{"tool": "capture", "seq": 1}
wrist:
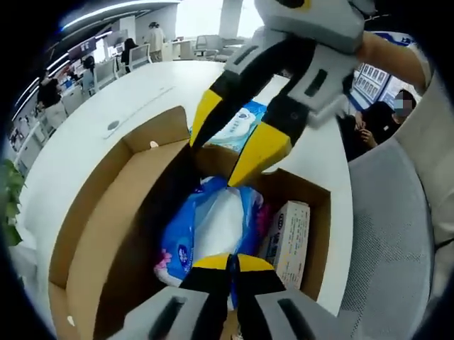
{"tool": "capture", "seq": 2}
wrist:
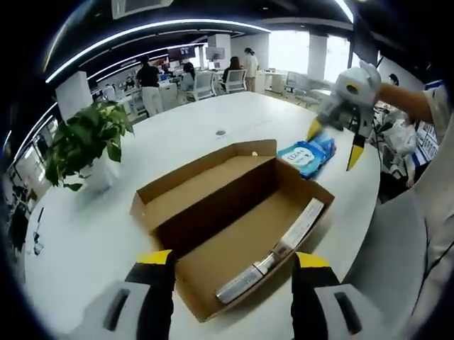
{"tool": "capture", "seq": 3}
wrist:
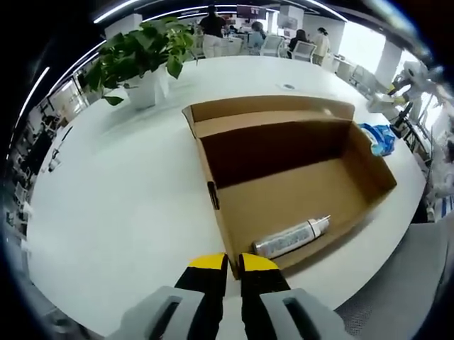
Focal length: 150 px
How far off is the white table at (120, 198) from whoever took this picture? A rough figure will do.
9in
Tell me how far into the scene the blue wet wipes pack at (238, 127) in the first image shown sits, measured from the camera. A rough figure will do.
9in
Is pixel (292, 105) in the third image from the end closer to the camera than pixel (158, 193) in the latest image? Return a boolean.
true
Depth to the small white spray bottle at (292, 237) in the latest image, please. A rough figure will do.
7in
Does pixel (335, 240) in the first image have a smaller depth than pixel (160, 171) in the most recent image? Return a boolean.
true
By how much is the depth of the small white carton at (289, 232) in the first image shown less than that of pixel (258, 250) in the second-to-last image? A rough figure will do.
5in
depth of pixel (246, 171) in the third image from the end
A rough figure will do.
4in
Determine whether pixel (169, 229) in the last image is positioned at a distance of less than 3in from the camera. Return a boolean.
false
